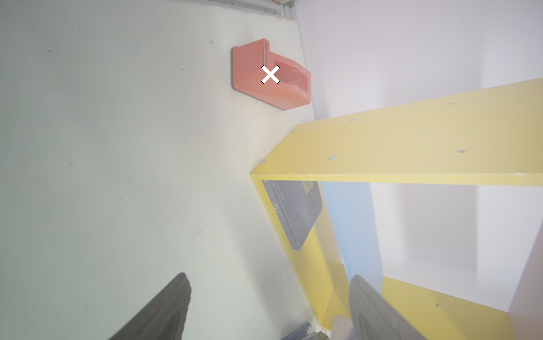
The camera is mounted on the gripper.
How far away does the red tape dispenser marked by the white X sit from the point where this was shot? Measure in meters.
0.296

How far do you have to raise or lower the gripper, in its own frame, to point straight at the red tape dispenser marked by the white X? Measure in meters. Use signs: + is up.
0.083

